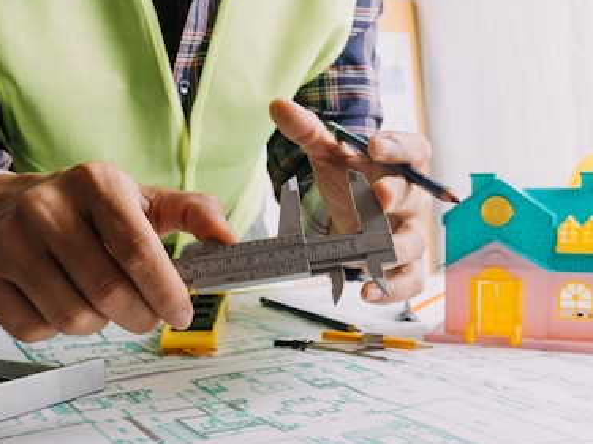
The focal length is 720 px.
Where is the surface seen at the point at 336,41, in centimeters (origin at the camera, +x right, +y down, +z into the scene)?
(6, -26, 104)

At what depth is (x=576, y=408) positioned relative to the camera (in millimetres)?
521

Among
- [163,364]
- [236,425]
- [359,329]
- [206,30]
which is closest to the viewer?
[236,425]

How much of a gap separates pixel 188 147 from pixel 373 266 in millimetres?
430

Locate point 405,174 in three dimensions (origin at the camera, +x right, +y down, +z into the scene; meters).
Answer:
(0.11, -0.05, 0.71)

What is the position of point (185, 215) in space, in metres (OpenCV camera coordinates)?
(-0.08, 0.00, 0.54)

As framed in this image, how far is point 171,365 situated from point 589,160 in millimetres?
772

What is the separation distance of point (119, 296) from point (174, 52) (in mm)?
529

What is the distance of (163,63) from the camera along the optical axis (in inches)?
35.0

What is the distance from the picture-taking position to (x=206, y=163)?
102cm

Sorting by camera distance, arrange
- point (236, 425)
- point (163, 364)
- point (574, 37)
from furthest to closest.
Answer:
1. point (574, 37)
2. point (163, 364)
3. point (236, 425)

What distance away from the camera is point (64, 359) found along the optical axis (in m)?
0.64

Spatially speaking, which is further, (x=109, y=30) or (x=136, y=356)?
(x=109, y=30)

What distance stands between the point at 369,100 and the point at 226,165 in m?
0.23

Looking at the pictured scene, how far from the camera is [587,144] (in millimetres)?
1384

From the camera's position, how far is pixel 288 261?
0.54 metres

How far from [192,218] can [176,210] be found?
0.04 ft

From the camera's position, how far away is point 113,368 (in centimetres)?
61

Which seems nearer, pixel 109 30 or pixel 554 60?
pixel 109 30

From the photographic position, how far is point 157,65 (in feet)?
2.93

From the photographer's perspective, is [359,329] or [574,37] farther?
[574,37]

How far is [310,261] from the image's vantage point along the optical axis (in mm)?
548

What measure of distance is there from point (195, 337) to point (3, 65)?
0.42 m
